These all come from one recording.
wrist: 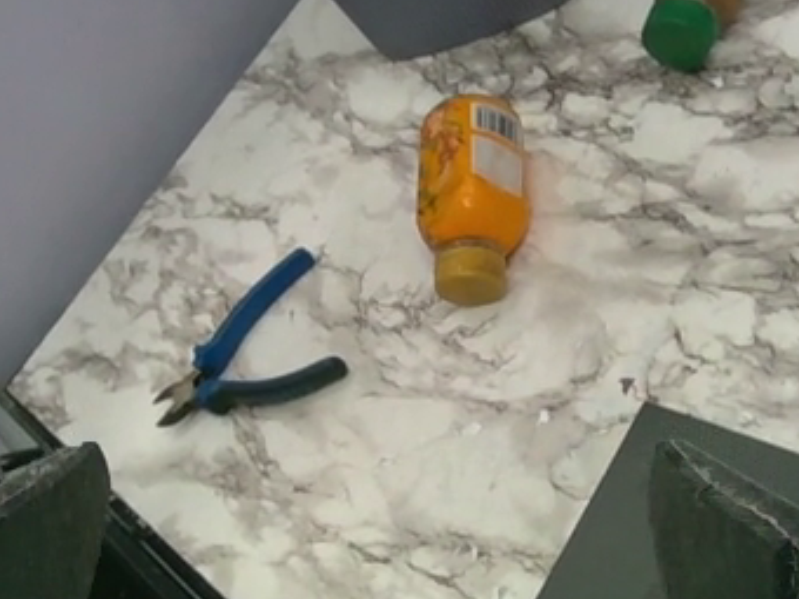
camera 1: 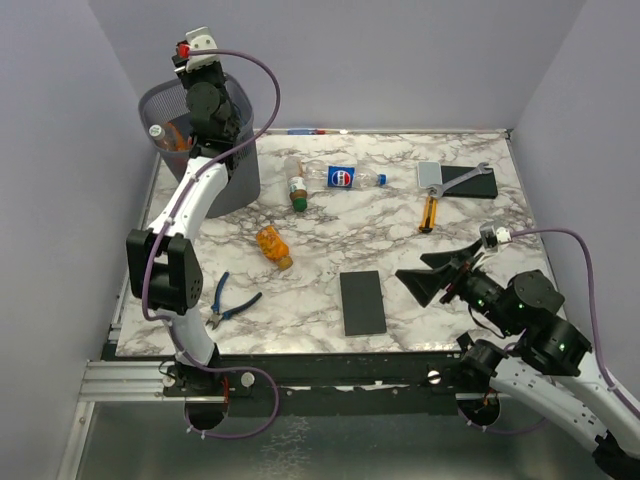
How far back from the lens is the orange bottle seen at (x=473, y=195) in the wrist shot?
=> 511 mm.
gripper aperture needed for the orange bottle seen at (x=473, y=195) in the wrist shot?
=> 66 mm.
